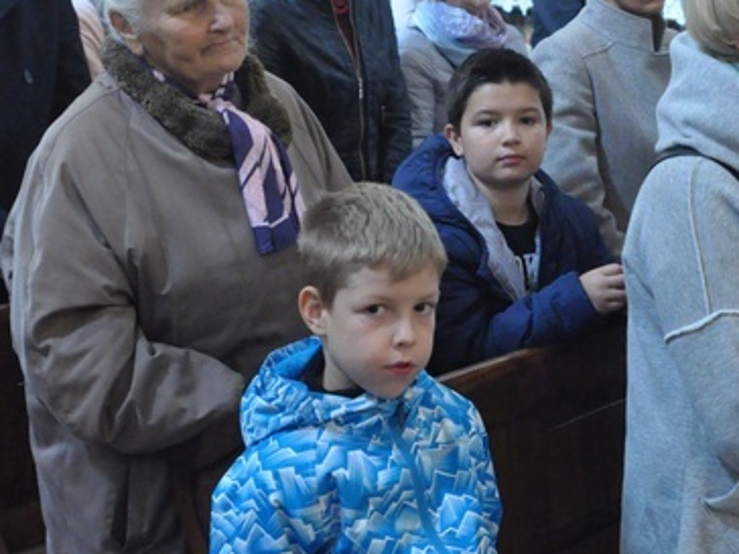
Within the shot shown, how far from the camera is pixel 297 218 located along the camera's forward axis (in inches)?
91.5

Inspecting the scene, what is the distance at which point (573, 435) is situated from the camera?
2.64 m

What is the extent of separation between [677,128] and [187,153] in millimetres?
710

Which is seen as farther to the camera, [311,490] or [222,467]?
[222,467]

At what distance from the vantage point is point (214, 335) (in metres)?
2.27

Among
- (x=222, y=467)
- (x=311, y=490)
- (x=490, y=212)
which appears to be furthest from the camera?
(x=490, y=212)

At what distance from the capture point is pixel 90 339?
2157 mm

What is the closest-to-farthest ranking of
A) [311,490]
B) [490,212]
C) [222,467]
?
[311,490] → [222,467] → [490,212]

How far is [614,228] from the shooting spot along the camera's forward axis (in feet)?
9.63

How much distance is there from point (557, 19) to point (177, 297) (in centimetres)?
239

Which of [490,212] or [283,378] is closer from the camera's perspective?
[283,378]

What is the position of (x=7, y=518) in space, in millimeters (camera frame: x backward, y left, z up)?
(-2928, 659, -440)

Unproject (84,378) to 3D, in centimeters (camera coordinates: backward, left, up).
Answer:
(-215, 39, -14)

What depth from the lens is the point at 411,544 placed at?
6.07 ft

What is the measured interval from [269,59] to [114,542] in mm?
1628

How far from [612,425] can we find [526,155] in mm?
512

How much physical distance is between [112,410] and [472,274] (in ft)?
2.28

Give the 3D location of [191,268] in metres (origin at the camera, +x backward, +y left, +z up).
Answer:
(-2.23, 0.25, 0.01)

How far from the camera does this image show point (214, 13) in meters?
2.28

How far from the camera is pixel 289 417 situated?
184 centimetres

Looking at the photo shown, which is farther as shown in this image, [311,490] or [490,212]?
[490,212]

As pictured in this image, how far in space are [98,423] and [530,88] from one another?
96 cm

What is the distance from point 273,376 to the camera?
191cm
